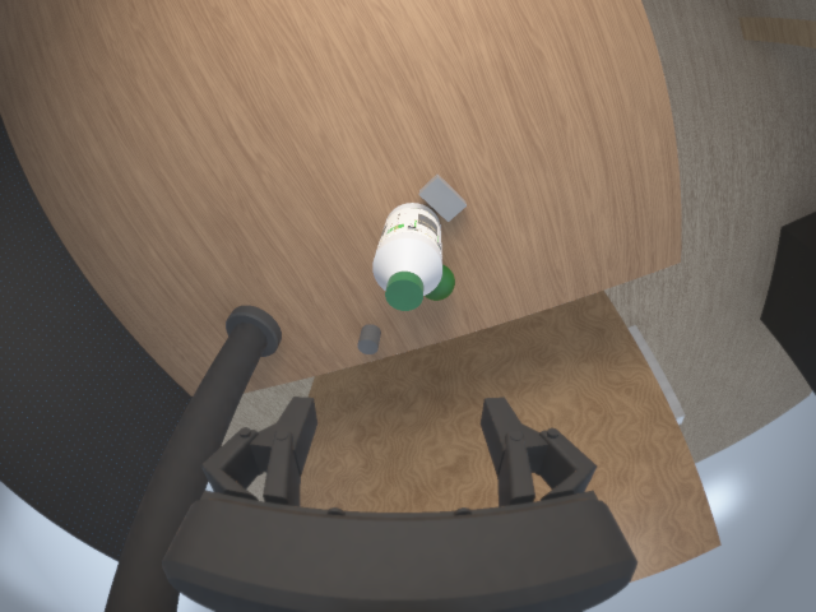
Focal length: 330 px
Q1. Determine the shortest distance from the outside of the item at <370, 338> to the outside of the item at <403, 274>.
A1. 12.0 centimetres

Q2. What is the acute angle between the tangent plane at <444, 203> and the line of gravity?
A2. 90 deg

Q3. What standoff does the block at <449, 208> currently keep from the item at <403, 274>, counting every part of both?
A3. 0.7 centimetres

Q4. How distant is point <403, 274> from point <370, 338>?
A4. 18.9 centimetres

